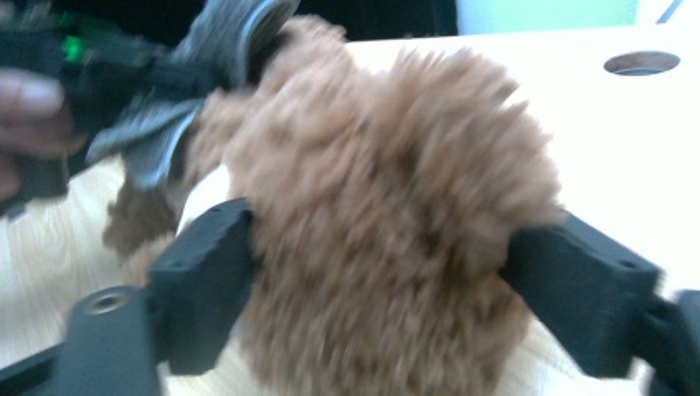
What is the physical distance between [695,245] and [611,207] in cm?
3.8

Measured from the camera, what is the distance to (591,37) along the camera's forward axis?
0.359m

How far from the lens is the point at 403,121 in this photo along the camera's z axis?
3.43 inches

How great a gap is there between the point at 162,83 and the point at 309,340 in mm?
176

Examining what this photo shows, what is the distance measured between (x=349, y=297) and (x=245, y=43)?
0.495ft

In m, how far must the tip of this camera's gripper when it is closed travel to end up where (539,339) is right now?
0.098

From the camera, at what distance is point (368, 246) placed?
0.087 m

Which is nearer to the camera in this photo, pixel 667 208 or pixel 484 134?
pixel 484 134

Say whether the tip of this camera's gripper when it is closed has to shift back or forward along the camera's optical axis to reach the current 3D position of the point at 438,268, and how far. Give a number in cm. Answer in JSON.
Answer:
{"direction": "back", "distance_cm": 2.5}

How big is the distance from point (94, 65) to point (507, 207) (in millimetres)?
214

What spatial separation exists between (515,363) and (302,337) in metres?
0.104

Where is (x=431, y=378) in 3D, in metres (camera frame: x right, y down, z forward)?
(0.021, 0.045, 0.089)

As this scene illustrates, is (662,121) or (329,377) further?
(662,121)

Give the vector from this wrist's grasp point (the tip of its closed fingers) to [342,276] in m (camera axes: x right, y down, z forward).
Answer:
(-0.010, 0.013, -0.024)

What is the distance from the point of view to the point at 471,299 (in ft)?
0.293

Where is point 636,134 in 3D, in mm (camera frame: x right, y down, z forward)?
(187, -41, 232)

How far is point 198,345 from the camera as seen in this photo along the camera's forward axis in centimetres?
6.6

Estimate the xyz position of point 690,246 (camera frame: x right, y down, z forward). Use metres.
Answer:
(0.157, 0.023, 0.164)

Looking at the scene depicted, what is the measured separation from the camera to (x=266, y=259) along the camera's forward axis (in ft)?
0.294

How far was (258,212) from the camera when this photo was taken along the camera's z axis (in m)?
0.090

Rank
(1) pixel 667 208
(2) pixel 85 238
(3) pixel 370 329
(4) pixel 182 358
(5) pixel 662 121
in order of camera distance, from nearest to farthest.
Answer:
(4) pixel 182 358 < (3) pixel 370 329 < (1) pixel 667 208 < (5) pixel 662 121 < (2) pixel 85 238

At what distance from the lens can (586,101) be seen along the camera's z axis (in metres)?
0.277

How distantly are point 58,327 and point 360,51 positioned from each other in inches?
19.33

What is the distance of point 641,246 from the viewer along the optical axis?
171 mm

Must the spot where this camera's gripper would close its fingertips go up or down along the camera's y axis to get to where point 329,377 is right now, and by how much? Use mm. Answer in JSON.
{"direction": "down", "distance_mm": 39}

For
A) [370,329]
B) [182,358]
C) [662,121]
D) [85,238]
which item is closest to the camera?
[182,358]
